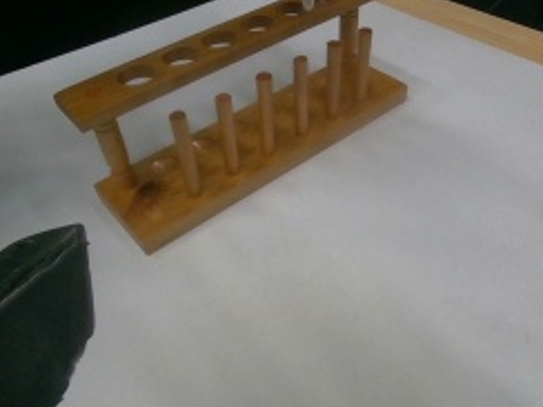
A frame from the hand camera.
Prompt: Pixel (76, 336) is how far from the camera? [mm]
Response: 79 mm

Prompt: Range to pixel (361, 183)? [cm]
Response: 32.9 cm

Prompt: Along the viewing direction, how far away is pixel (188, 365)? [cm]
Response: 24.1 cm

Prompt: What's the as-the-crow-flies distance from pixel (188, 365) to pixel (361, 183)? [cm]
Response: 16.5 cm

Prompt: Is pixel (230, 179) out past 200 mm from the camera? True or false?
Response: true

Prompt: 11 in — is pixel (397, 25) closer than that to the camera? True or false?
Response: false

